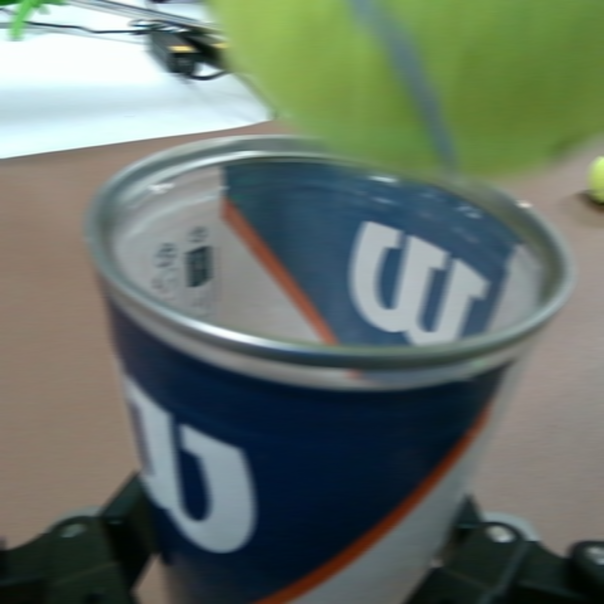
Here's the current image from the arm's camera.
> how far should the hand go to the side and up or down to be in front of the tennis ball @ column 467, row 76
Right: 39 mm / up: 117 mm
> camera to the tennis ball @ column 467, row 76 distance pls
103 mm
